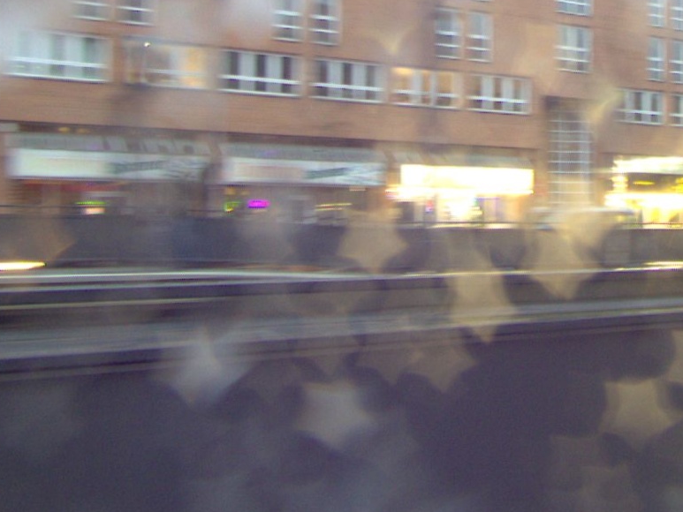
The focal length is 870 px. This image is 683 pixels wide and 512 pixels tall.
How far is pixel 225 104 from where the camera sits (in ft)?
115

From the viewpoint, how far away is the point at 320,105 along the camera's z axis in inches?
1200

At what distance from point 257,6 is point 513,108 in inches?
514

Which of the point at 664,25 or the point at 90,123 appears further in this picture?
the point at 664,25

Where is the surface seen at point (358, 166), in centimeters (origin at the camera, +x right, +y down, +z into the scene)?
(77, -368, 3704)

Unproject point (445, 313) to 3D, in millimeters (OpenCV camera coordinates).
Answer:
(1423, 747, 11717)

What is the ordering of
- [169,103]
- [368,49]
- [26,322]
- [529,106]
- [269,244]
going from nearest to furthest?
[26,322], [269,244], [169,103], [368,49], [529,106]

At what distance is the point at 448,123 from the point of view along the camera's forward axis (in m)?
39.3

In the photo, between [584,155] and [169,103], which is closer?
[169,103]

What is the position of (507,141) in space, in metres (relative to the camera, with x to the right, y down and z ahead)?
(8.10, -5.35, 41.56)

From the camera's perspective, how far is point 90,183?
3961 centimetres

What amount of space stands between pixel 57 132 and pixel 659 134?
29575 millimetres

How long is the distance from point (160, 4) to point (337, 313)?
82.1 feet

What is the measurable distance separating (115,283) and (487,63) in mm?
31641

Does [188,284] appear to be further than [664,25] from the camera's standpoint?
No

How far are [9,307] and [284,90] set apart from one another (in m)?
26.4

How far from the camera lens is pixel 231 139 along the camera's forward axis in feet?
116

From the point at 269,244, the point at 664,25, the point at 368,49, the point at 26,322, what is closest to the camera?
the point at 26,322

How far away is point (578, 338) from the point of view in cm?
948

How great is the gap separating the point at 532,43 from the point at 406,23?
273 inches

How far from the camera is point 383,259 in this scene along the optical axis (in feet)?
54.0

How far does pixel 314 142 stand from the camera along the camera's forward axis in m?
36.7

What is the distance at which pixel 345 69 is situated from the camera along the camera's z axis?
4079 centimetres
